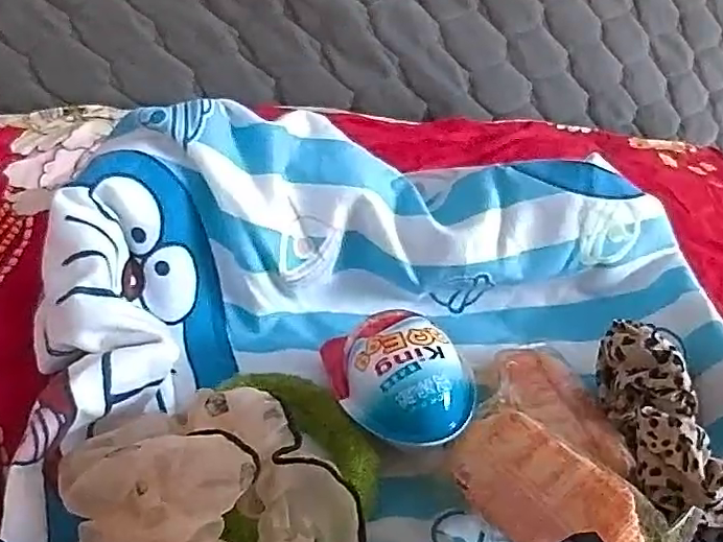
Prompt: If this photo were rotated 180 degrees, would the blue-striped cartoon cloth at <219, 242> end up left of centre?
Response: no

Prompt: Would a gripper nudging the blue-striped cartoon cloth at <219, 242> straight to the image's closest side edge push it left or right?
Response: left

